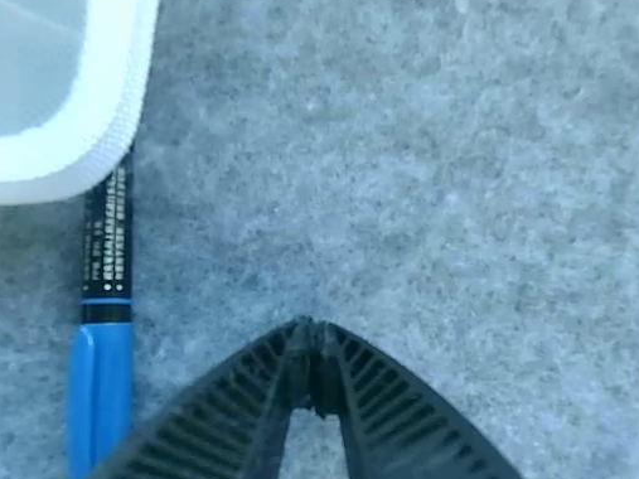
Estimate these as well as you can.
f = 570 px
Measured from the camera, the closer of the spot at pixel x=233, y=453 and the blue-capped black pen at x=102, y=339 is the spot at pixel x=233, y=453.
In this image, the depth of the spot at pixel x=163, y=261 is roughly 0.143 m.
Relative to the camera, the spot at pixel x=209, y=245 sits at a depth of 0.143 m.
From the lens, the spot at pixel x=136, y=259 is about 0.144 m away.
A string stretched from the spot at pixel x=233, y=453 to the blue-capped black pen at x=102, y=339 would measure 0.058 m.
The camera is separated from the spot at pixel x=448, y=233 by 0.139 m.
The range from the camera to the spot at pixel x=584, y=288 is 0.136 m.
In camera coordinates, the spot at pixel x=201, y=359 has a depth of 0.140 m.
